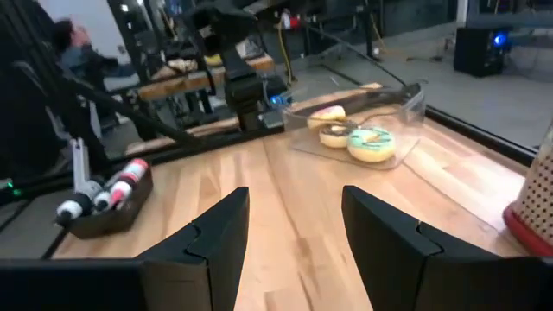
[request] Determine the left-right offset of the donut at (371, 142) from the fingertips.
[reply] Right by 15.5 cm
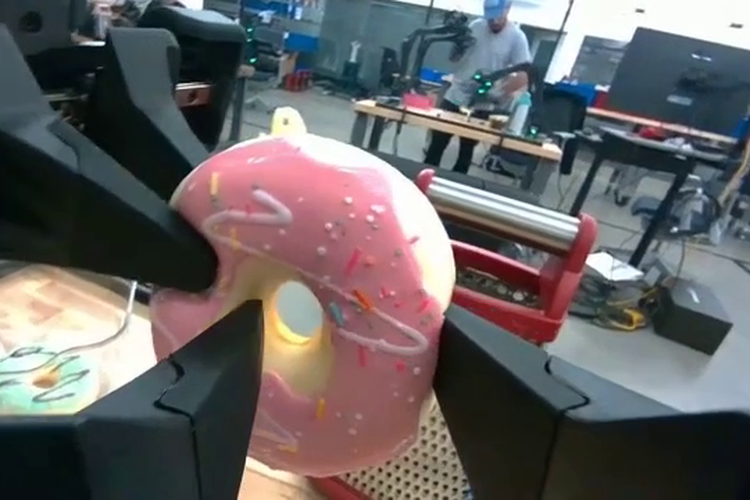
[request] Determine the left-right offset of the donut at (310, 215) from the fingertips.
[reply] Left by 1.1 cm
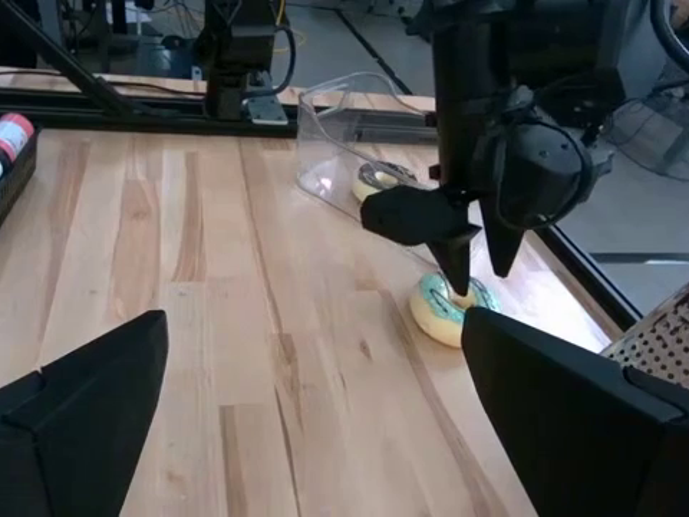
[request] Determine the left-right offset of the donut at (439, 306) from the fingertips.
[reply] Right by 12.7 cm
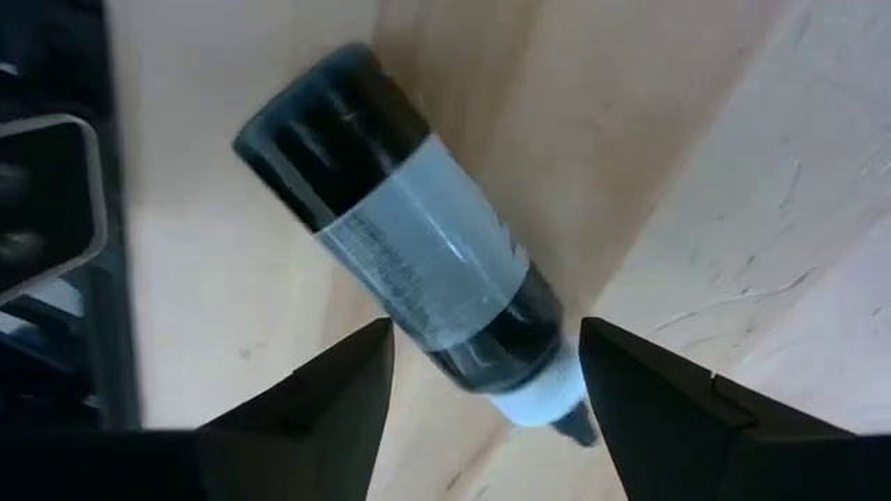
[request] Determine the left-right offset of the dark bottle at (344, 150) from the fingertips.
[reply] Left by 2.9 cm
